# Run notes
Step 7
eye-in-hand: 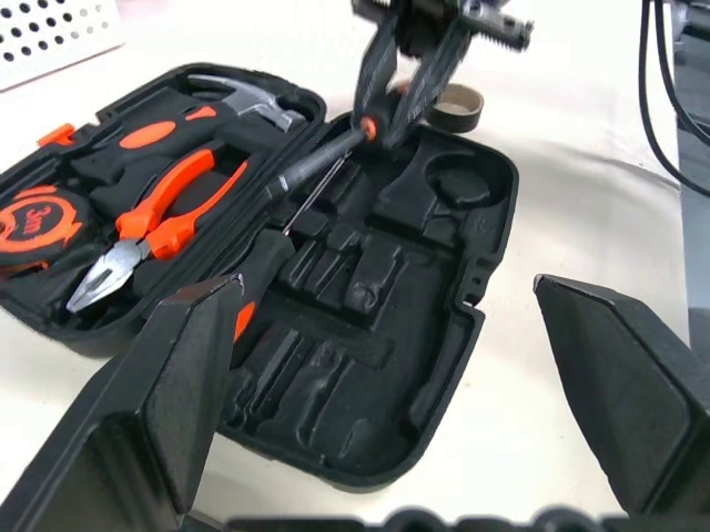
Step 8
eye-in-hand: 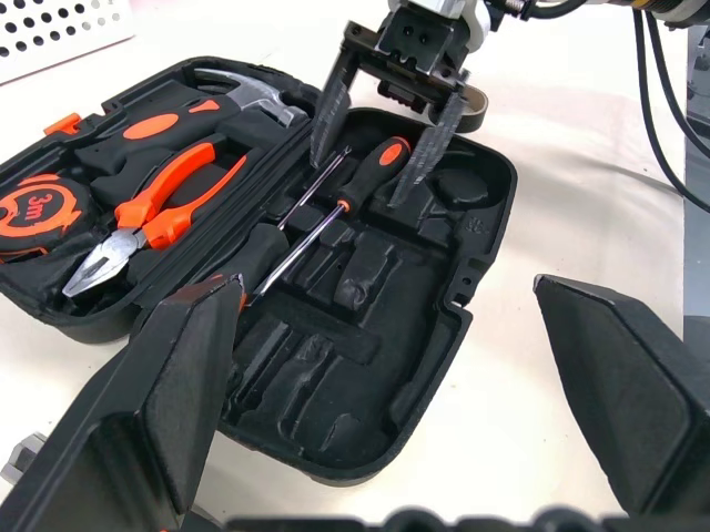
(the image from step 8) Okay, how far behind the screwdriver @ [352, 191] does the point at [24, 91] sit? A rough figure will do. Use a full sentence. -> Behind the screwdriver @ [352, 191], at a greater camera distance, sits the point at [24, 91], by 86 mm.
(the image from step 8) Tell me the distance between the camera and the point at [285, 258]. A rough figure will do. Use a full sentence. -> The point at [285, 258] has a depth from the camera of 242 mm.
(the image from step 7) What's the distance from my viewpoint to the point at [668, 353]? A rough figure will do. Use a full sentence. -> The point at [668, 353] appears at a camera distance of 66 mm.
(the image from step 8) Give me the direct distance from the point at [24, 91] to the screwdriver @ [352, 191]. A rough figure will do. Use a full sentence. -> Taking depth into account, the point at [24, 91] and the screwdriver @ [352, 191] are 303 mm apart.
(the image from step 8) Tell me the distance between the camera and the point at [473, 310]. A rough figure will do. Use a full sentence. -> The range from the camera to the point at [473, 310] is 254 mm.
